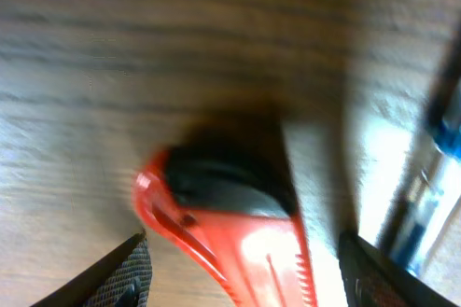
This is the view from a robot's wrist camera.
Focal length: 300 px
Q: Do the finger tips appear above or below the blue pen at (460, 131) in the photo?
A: below
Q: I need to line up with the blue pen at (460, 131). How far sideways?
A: right 47 mm
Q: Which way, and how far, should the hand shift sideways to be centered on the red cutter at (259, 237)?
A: right 4 mm
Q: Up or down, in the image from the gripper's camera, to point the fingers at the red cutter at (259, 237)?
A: up
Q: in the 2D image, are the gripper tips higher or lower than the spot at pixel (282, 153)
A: lower
